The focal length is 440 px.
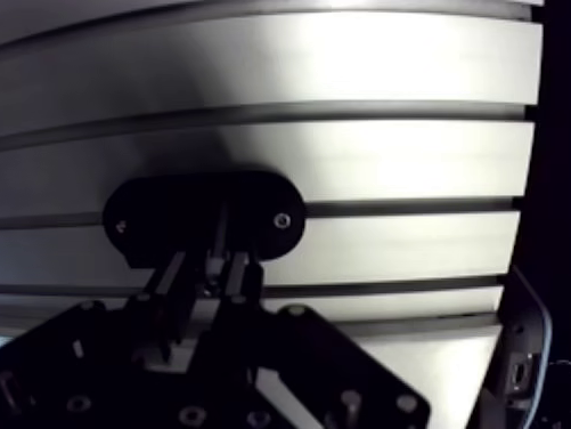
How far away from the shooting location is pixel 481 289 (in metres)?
0.24

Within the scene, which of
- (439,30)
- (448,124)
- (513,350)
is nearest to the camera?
(439,30)

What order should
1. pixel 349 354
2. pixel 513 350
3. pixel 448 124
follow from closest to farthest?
1. pixel 349 354
2. pixel 448 124
3. pixel 513 350

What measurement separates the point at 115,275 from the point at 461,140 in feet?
0.66

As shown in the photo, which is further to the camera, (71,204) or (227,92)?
(71,204)

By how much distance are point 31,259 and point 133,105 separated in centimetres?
12.6

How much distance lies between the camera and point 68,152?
0.20 metres

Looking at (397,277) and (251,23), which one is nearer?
(251,23)

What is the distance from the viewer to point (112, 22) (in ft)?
0.59

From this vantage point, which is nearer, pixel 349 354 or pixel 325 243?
pixel 349 354

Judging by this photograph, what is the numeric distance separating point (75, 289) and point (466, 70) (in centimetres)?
25.5

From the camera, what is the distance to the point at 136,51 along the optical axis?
0.596ft

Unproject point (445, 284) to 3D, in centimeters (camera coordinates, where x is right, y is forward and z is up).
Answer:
(9.3, 24.0, -4.0)

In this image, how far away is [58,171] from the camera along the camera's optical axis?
0.21 m

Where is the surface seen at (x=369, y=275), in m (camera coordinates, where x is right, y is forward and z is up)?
(0.046, 0.233, -0.033)

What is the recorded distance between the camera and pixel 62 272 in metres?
0.24

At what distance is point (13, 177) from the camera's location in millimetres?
213

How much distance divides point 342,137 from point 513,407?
0.22 m

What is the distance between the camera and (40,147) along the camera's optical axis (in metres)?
0.20

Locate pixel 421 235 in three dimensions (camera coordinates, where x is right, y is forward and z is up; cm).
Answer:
(7.1, 22.2, -1.1)

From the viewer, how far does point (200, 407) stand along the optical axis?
8.2 centimetres

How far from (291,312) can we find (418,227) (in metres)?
0.12

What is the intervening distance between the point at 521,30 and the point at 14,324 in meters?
0.35
